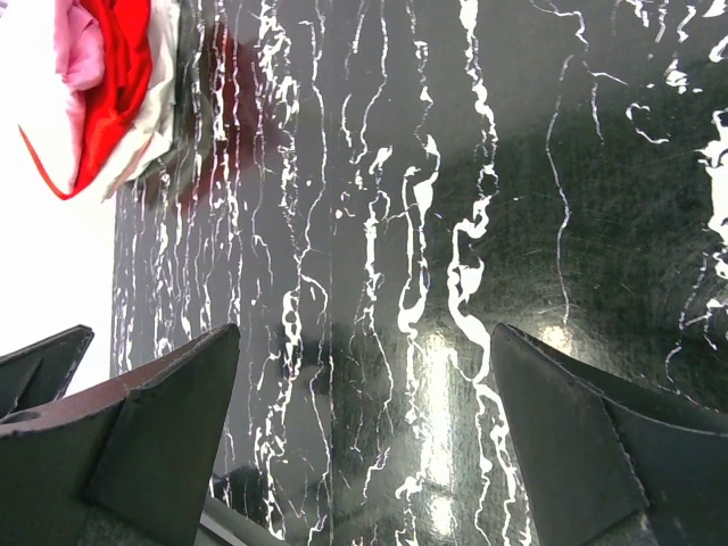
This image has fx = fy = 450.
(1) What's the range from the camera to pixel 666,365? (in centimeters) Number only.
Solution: 17.6
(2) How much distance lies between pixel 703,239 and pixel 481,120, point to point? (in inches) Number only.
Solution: 4.8
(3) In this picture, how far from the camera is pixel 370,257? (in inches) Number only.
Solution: 11.9
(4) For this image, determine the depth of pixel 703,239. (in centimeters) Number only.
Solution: 16.9
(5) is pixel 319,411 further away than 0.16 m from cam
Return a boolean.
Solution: true
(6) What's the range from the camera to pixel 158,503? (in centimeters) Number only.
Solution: 9.4
